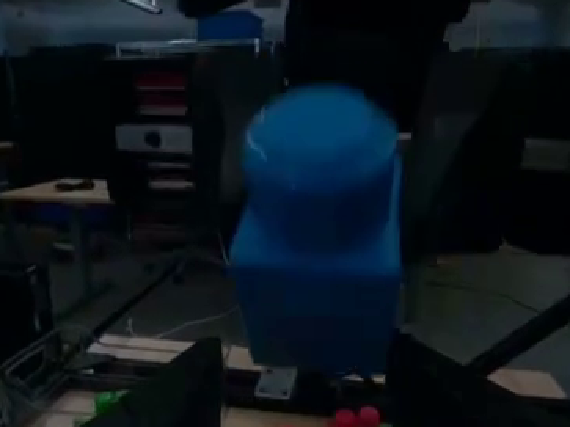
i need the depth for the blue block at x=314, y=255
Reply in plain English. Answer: Judging by eye, the blue block at x=314, y=255 is 3.5 inches from the camera.
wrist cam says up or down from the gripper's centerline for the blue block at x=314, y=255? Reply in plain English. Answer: To point right at the blue block at x=314, y=255, the image-frame shift for the gripper is up.
